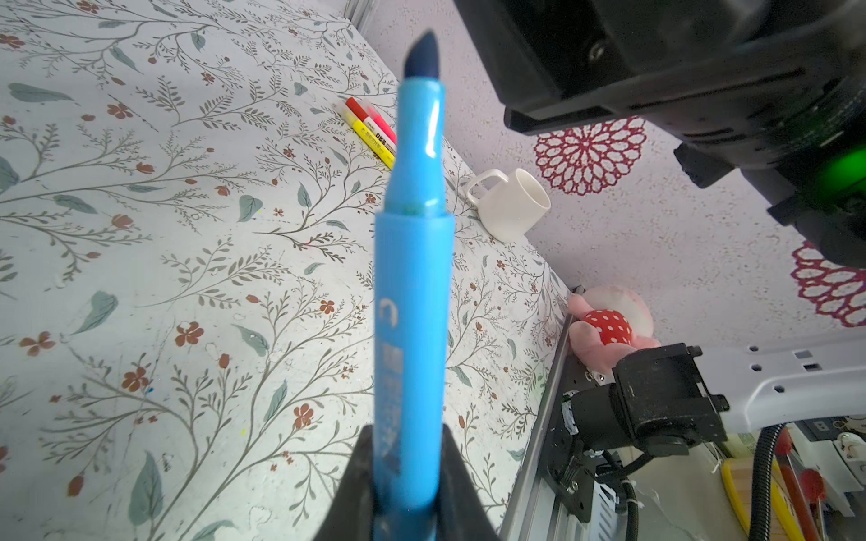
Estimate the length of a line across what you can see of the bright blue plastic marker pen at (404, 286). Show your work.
Real size: about 1.4 cm
Edges: (374, 286), (450, 286)
Size in the image = 450 - 374 = 76 px
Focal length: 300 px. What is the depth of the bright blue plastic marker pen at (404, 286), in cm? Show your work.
Depth = focal length * real size / size in the image = 300 * 1.4 / 76 = 5.5 cm
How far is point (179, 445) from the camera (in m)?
0.180
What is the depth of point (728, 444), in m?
0.603
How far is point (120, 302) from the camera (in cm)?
19.8
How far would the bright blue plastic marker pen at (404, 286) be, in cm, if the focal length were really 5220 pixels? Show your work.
Depth = focal length * real size / size in the image = 5220 * 1.4 / 76 = 96.2 cm
